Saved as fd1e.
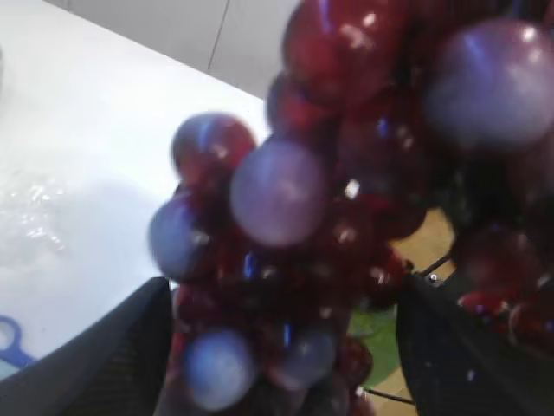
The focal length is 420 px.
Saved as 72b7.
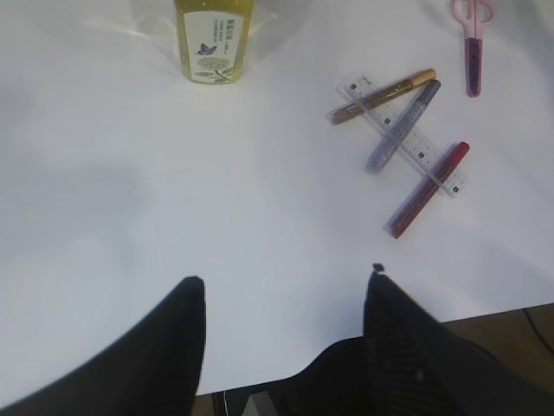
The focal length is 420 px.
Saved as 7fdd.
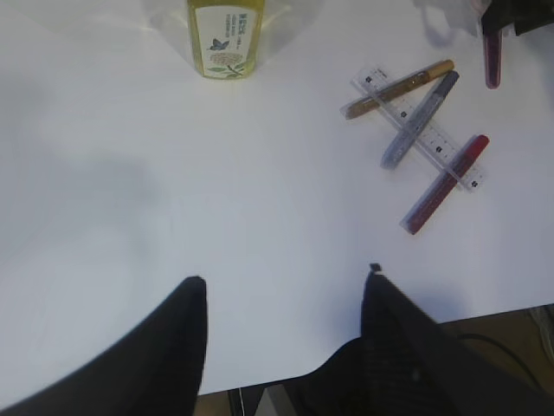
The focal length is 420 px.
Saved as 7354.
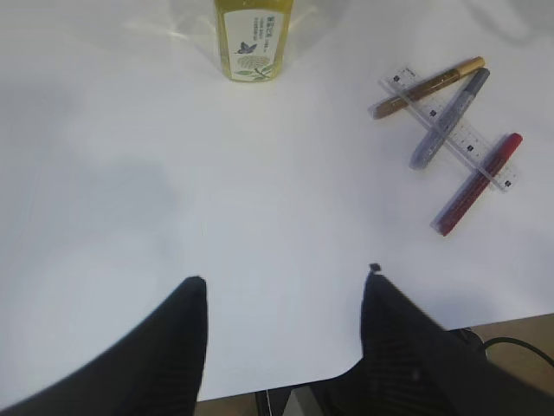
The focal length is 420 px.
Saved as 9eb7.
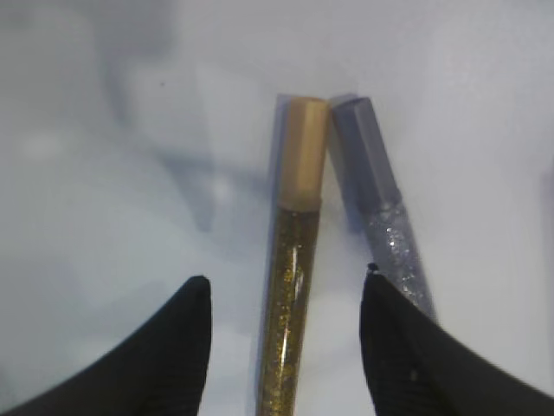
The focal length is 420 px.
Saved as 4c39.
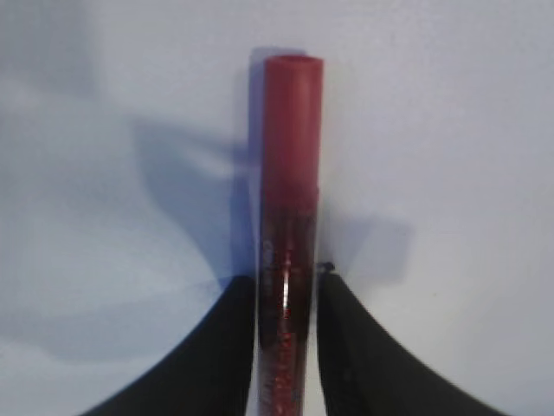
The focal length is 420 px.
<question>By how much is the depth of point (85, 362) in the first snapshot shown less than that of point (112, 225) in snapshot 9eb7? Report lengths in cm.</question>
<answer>6.4</answer>
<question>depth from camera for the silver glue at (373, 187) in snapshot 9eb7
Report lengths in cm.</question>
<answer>12.5</answer>
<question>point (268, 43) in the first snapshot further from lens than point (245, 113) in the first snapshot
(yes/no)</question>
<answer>Yes</answer>
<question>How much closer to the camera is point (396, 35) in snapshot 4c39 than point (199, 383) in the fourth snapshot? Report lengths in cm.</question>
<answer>2.0</answer>
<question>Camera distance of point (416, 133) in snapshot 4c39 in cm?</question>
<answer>10.0</answer>
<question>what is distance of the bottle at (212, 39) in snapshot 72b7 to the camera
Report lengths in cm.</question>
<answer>33.8</answer>
